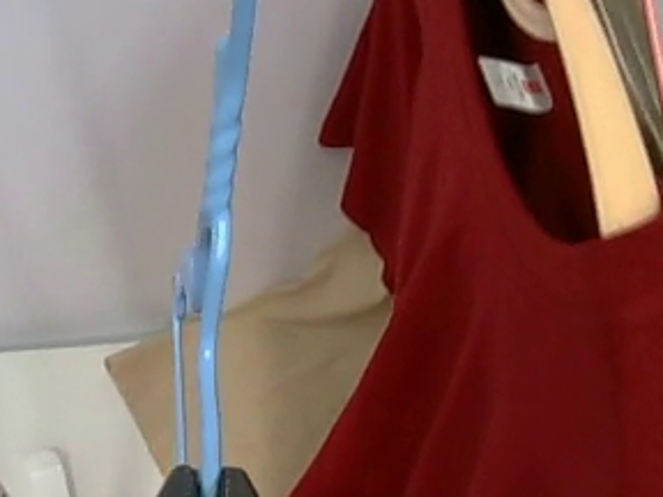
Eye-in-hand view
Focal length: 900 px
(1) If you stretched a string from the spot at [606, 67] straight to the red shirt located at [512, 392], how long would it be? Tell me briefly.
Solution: Around 11 centimetres, point to point.
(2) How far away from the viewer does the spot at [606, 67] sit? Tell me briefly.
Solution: Maybe 27 centimetres.
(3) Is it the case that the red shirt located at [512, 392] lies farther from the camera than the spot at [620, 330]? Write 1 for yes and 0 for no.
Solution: 1
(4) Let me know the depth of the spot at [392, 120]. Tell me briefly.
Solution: That's 59 centimetres.
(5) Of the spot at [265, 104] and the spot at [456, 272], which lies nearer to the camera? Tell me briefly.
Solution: The spot at [456, 272] is nearer the lens.
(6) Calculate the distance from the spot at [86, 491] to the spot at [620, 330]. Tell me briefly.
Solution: Around 56 centimetres.
